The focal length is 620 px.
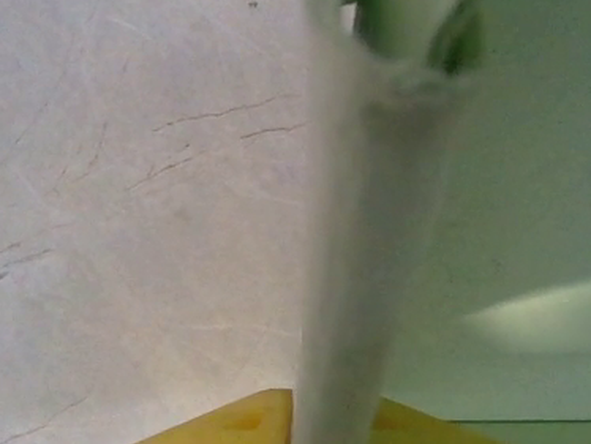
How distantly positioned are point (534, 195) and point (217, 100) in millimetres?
59

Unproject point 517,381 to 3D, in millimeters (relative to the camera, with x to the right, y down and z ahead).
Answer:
(42, 30, 118)

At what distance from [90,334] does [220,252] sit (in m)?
0.026

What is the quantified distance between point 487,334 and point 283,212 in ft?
0.144

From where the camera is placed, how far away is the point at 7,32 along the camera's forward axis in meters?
0.096

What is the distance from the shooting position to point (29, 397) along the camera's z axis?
10.7 cm

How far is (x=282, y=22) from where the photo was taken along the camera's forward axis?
0.340 ft

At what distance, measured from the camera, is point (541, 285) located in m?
0.115

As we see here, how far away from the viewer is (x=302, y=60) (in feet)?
0.345

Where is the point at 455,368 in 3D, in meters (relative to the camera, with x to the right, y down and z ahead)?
(0.030, 0.027, 0.115)

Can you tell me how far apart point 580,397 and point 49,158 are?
107 mm

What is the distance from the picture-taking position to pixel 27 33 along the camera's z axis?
97mm

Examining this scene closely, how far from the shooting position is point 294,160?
0.355ft

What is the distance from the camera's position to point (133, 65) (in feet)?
0.330

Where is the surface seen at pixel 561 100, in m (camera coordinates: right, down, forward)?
(0.047, -0.021, 0.106)

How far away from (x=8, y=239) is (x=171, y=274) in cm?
2.7

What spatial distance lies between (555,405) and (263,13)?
9.2 centimetres

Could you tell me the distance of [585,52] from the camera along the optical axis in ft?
0.345
